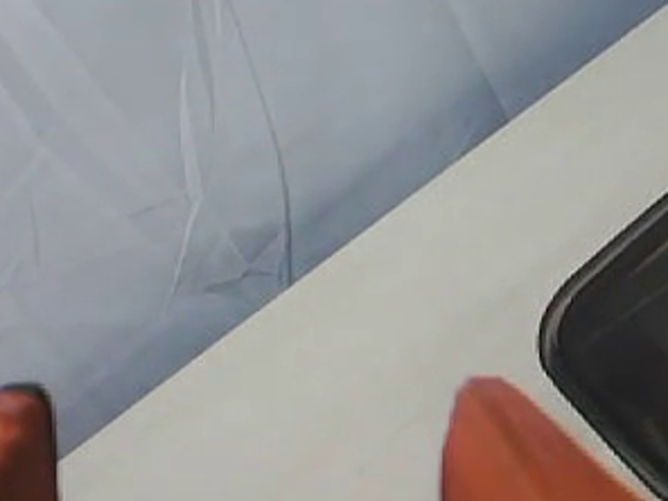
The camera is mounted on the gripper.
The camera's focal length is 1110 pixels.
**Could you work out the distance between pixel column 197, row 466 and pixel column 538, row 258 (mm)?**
approx 244 millimetres

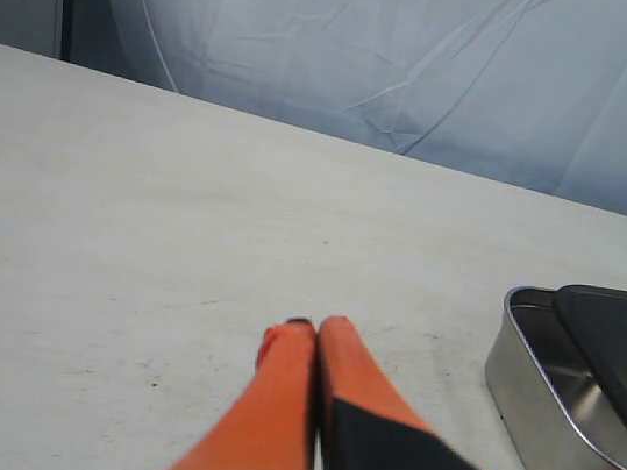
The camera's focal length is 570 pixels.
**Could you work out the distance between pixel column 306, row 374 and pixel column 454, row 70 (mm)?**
approx 683 millimetres

